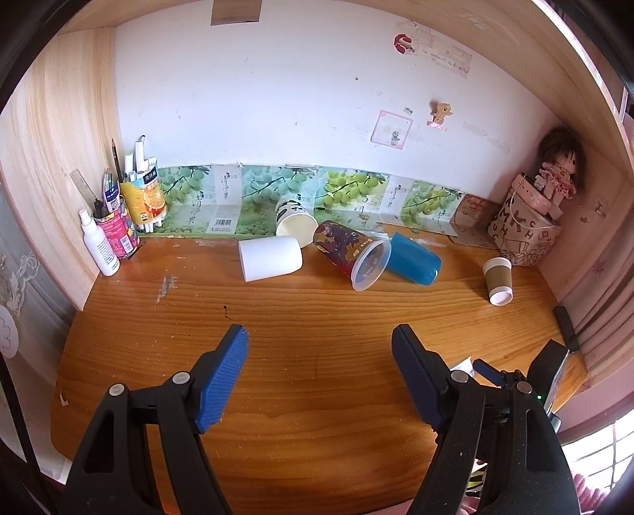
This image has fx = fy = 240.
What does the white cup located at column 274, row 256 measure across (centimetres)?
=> About 5.9 cm.
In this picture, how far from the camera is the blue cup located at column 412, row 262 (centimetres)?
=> About 39.5 cm.
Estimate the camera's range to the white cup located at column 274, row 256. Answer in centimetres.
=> About 35.5 cm.
